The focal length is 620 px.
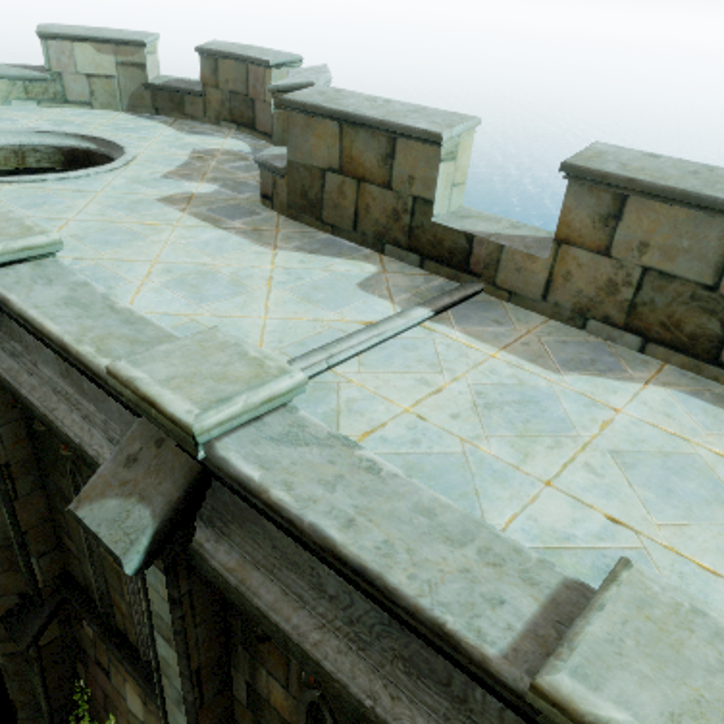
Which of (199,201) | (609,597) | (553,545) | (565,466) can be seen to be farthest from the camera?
(199,201)

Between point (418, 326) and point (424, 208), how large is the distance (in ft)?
5.38

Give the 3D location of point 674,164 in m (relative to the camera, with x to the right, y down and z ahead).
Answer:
(2.68, -1.68, 5.33)

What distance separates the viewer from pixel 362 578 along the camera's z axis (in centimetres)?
308

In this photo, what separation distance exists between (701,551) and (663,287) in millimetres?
2589

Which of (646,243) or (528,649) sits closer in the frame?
(528,649)

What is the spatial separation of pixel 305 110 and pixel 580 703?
685 centimetres

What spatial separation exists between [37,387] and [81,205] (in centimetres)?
333

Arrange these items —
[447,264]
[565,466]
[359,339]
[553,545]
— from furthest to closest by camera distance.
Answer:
1. [447,264]
2. [359,339]
3. [565,466]
4. [553,545]

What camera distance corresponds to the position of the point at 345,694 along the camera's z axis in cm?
348

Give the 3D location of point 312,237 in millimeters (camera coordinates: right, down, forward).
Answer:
(-600, -1515, 7677)

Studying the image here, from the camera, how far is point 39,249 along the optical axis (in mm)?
5947

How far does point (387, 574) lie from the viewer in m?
2.99

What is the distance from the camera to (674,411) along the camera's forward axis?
482 centimetres

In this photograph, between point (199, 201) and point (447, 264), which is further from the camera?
point (199, 201)

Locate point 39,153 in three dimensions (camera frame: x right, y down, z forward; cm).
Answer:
(-589, -380, 1151)

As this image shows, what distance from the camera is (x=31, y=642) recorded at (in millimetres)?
8123

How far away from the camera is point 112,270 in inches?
250

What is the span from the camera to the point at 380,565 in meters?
3.04

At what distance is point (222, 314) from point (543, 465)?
3.15m

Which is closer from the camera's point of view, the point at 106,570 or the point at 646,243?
the point at 646,243

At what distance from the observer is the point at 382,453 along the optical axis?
4.08m

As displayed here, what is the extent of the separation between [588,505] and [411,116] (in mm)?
4642
